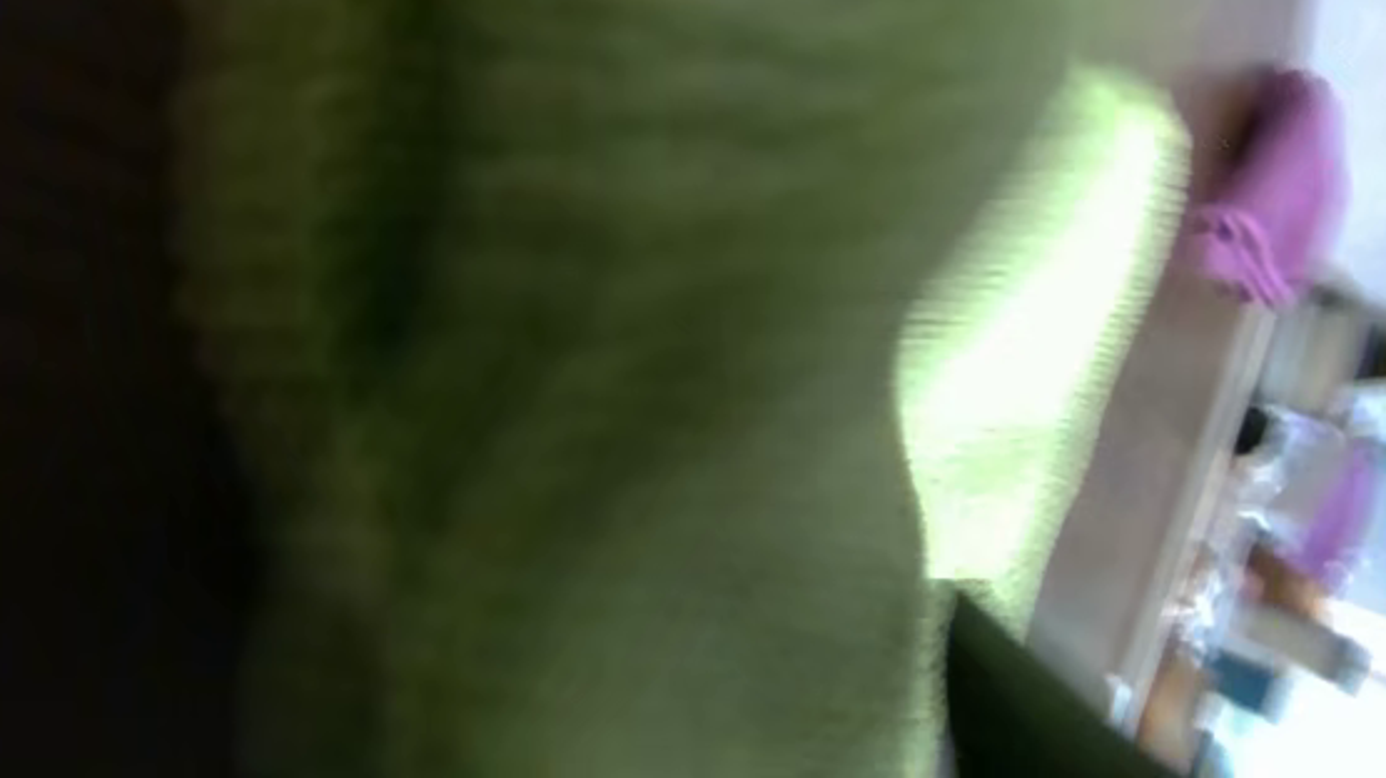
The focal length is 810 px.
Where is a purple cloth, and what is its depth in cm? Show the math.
Location: (1255, 243)
Edges: (1229, 286), (1333, 98)
Apparent span = √((1333 − 1229)² + (286 − 98)²) = 215 px
Physical span ≈ 11.2 cm
Distance from the camera = focal length × physical span ÷ apparent span = 810 × 11.2 ÷ 215 = 42.2 cm
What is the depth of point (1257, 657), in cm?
153.7
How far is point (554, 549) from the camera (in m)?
0.066
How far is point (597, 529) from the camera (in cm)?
6.7
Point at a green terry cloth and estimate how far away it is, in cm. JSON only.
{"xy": [629, 215], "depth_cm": 7.0}
